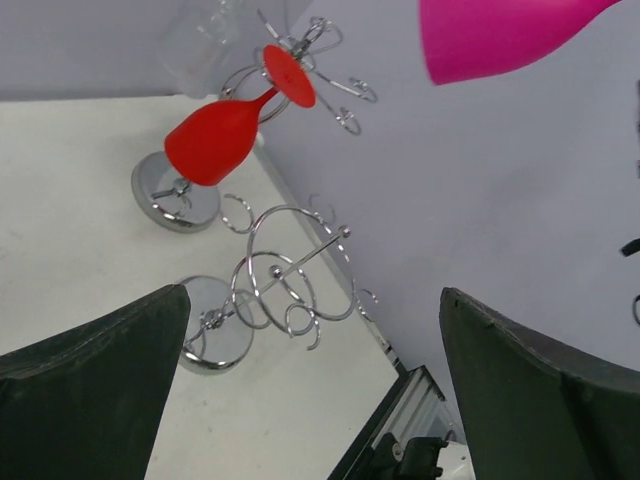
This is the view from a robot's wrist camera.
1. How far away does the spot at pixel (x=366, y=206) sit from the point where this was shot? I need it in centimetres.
Its depth is about 89.5 centimetres.
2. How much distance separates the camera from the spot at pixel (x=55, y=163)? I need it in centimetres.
Somewhere near 60.1 centimetres.
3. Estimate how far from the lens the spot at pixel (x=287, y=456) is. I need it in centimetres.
62.4 centimetres or so.
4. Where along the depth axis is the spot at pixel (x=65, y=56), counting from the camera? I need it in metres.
The camera is 0.598 metres from the spot at pixel (x=65, y=56).
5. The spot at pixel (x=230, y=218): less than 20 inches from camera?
no
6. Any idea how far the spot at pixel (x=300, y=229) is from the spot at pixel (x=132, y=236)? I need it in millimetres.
I get 354 millimetres.
